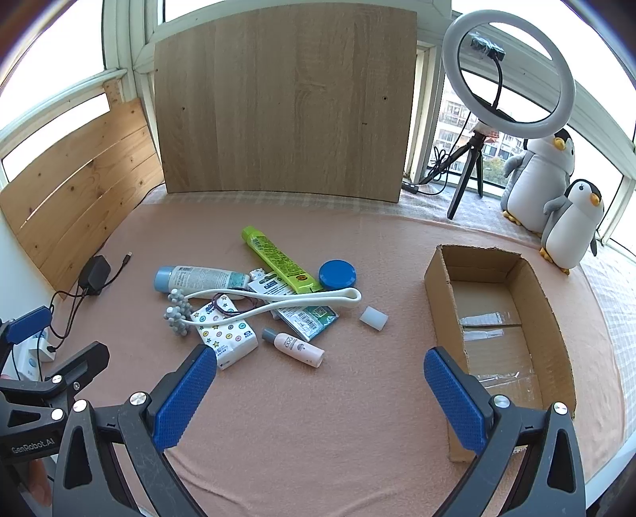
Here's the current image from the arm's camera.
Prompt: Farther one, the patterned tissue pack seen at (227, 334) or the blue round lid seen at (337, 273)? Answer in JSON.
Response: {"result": "blue round lid"}

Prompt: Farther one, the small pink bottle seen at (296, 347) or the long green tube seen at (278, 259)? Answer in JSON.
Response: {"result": "long green tube"}

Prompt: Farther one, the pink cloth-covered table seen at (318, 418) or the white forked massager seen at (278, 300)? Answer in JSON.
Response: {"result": "white forked massager"}

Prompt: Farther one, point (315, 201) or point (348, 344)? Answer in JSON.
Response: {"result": "point (315, 201)"}

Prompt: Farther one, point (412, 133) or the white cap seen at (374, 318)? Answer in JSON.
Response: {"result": "point (412, 133)"}

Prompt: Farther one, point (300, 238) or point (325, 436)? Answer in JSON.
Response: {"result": "point (300, 238)"}

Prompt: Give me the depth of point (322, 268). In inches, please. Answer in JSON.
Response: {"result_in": 12.9}

